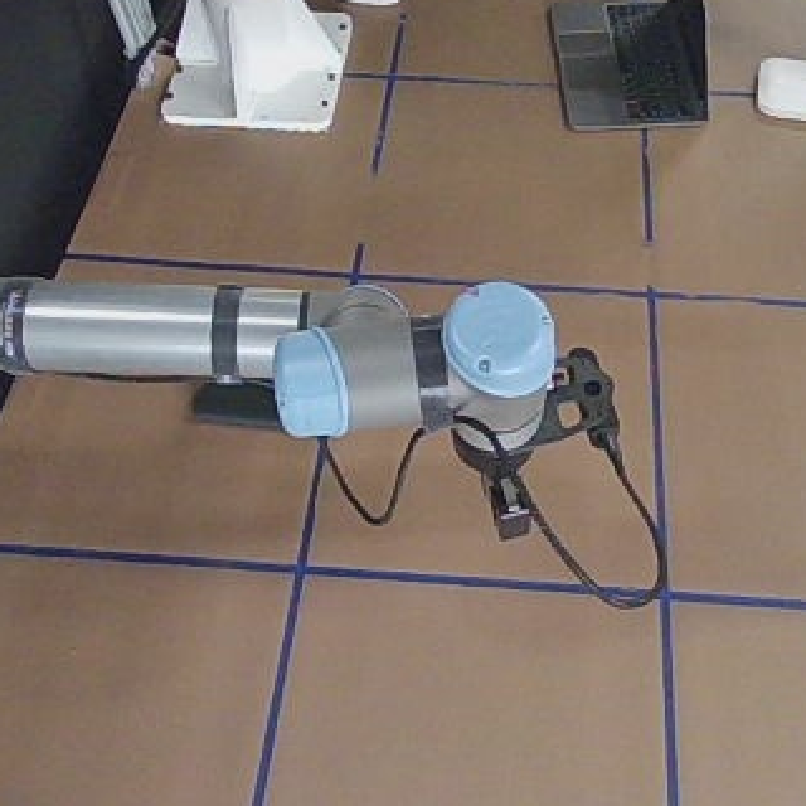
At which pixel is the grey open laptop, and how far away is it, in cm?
(646, 61), 149.9 cm
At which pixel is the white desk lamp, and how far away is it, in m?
(797, 91), 1.438 m
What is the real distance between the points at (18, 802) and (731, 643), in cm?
72.5
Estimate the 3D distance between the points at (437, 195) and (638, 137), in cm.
32.4
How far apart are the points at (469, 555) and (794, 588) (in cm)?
35.6
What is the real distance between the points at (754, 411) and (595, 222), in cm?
34.7
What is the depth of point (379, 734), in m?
0.929
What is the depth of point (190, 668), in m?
0.965
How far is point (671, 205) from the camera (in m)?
1.330
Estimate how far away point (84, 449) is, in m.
1.112
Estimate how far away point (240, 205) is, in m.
1.332
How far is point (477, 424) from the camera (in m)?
0.693
